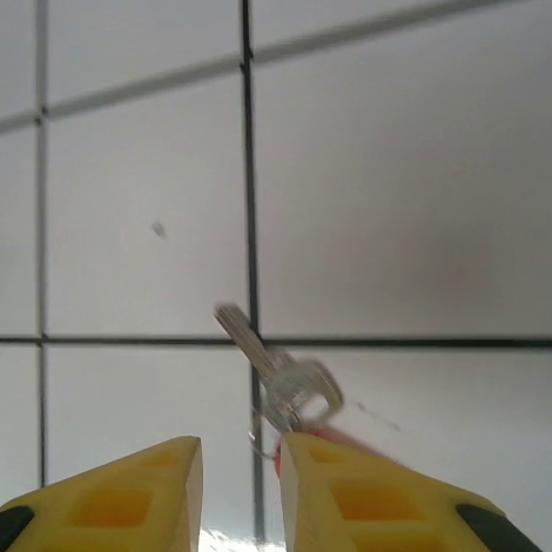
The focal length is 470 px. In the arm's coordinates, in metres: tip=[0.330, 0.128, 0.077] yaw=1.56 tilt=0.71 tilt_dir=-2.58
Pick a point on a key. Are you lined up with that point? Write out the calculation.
Key: at (293, 382)
Spot straight below the gripper: (322, 412)
Offset right in the image ~ -0.009 m
Offset up in the image ~ 0.010 m
Image right, in the arm's axes = (cos(yaw), sin(yaw)) = (cos(1.56), sin(1.56)) = (0.011, 1.000)
Image up, in the arm's axes = (-sin(yaw), cos(yaw)) = (-1.000, 0.011)
Move = offset right * image right + offset up * image up = -0.009 * (0.011, 1.000) + 0.010 * (-1.000, 0.011) = (-0.010, -0.009) m
Goal = tip + move = (0.330, 0.128) + (-0.010, -0.009) = (0.320, 0.119) m
Length of the move = sqrt((-0.010)**2 + (-0.009)**2) = 0.013 m
Lined up (within 0.02 m)? 0.013 < 0.02, so yes
